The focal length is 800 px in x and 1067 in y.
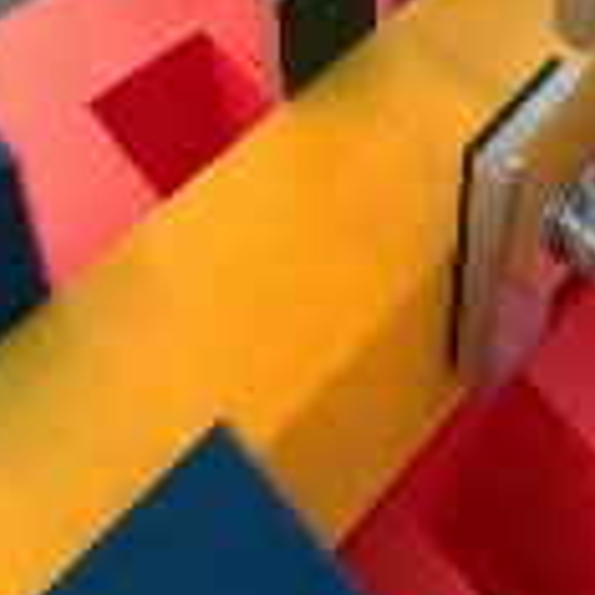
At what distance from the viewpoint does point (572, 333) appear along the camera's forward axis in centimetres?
16.1

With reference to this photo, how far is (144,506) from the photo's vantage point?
82mm

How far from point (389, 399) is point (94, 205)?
3.23 inches

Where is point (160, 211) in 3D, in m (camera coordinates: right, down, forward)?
(-0.021, -0.010, 0.126)

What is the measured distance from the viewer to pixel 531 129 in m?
0.109

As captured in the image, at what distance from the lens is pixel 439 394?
0.458 ft

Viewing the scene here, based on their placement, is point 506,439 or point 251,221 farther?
point 506,439

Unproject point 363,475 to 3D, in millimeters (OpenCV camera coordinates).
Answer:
(11, 22, 132)

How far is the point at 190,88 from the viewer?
8.41 inches

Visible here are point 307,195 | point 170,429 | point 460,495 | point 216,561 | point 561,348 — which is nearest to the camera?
point 216,561

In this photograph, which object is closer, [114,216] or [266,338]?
[266,338]

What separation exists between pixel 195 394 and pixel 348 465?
0.030 m

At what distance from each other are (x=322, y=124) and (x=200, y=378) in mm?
43

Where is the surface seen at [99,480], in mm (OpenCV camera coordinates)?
(-25, 18, 102)

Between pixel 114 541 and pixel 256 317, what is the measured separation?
0.040 metres

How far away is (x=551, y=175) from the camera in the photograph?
106mm

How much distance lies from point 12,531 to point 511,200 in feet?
0.236

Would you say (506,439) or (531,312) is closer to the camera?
(531,312)

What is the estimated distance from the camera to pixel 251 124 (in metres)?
0.208

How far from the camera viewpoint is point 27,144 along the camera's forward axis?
0.609 feet

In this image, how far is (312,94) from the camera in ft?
0.455

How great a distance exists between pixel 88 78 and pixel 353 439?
0.109m

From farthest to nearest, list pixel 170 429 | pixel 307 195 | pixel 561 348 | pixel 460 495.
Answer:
1. pixel 460 495
2. pixel 561 348
3. pixel 307 195
4. pixel 170 429
